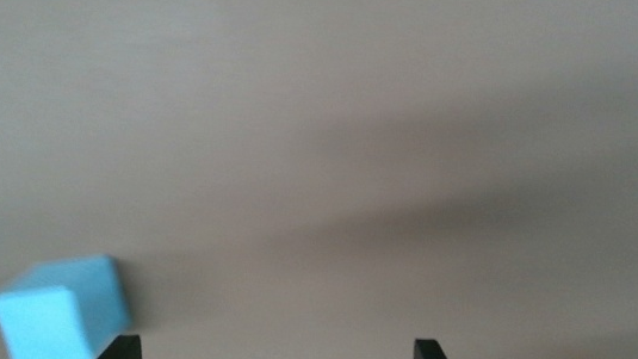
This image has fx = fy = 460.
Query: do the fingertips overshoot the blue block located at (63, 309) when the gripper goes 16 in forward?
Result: yes
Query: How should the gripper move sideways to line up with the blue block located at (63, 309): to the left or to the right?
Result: left
